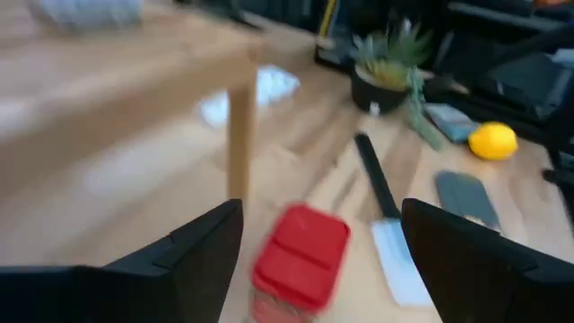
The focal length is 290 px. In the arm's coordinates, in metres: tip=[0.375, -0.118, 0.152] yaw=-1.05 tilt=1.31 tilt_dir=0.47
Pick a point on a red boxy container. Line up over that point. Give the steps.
Red boxy container: pixel (298, 265)
Spot straight below the gripper: (286, 304)
Offset right in the image ~ 0.005 m
Offset up in the image ~ 0.021 m
Image right, in the arm's axes = (cos(yaw), sin(yaw)) = (cos(-1.05), sin(-1.05)) = (0.498, -0.867)
Image up, in the arm's axes = (-sin(yaw), cos(yaw)) = (0.867, 0.498)
Move = offset right * image right + offset up * image up = 0.005 * (0.498, -0.867) + 0.021 * (0.867, 0.498) = (0.021, 0.006) m
New position = tip + move = (0.375, -0.118) + (0.021, 0.006) = (0.396, -0.112) m
Distance to move = sqrt(0.021**2 + 0.006**2) = 0.022 m
Lined up before moving (within 0.02 m)? 0.022 >= 0.02, so no
